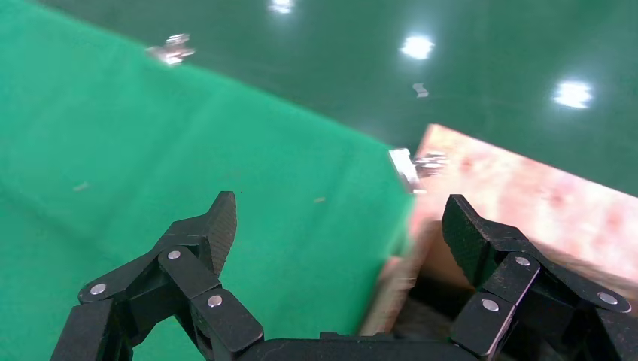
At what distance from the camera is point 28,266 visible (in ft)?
1.470

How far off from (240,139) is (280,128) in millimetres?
60

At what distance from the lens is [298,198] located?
1.447ft

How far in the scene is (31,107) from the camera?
545 millimetres

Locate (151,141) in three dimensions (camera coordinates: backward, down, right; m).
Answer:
(-0.498, -0.066, -0.258)

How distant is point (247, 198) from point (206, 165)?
83 mm

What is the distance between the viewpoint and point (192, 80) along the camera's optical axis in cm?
52.8

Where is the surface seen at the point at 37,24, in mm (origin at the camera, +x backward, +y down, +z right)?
(-613, -301, -533)

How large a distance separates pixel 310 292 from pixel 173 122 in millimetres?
330

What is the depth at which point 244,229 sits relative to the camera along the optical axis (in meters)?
0.434

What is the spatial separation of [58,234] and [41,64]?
1.088 feet

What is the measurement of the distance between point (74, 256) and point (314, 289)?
33.6 centimetres

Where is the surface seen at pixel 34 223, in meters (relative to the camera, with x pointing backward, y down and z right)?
(-0.469, 0.057, -0.414)

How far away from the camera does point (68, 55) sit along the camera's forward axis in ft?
1.896

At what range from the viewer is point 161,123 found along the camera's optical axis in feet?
1.662

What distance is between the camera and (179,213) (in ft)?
1.478

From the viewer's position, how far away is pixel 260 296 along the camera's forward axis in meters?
0.404

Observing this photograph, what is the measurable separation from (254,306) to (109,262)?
0.691 feet
